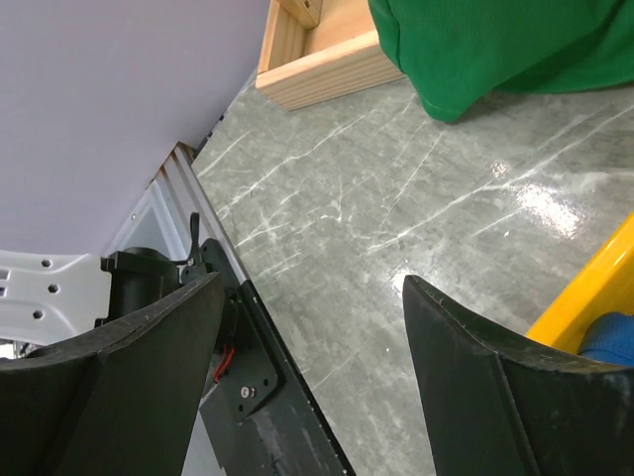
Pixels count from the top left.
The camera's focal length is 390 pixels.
Point (279, 403) vs point (33, 59), which is nearer the lens?
Point (279, 403).
Length of the straight line joining point (474, 262) and point (225, 134)?
36.8 centimetres.
What distance is point (474, 262) from the camera at?
27.8 centimetres.
how much further back is point (225, 134) compared to point (406, 342)
21.8 centimetres.
